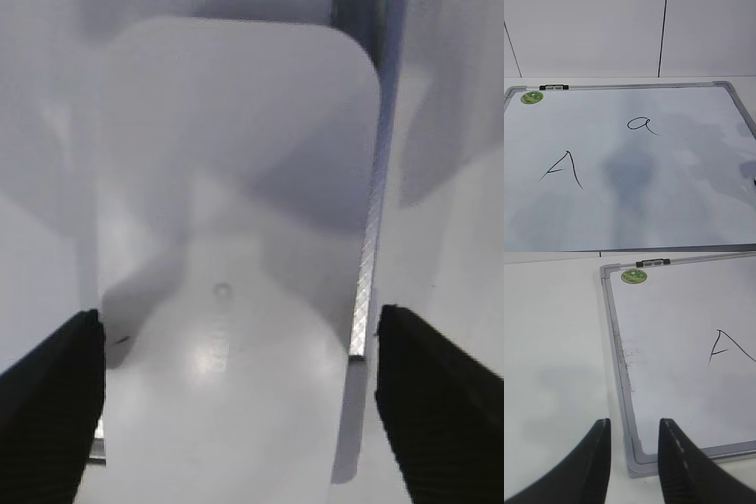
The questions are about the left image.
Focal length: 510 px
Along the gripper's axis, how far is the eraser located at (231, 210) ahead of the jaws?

0.8cm.

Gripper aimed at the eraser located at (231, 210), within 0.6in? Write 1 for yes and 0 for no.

0

